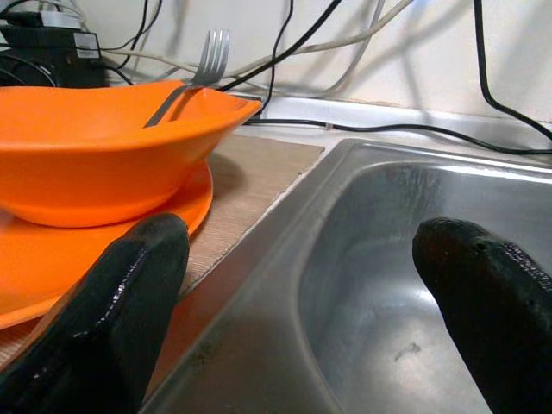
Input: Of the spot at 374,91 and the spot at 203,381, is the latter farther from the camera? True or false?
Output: False
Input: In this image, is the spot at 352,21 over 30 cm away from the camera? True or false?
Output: True
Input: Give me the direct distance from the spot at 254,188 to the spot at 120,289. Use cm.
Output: Straight line: 20.3 cm.
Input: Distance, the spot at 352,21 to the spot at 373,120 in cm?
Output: About 12.9 cm apart.
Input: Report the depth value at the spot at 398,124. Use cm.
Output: It's about 45.5 cm away.
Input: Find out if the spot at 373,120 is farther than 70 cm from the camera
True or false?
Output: False
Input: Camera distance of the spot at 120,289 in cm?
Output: Maybe 6.3 cm.
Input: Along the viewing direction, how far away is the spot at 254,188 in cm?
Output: Close to 26.3 cm.
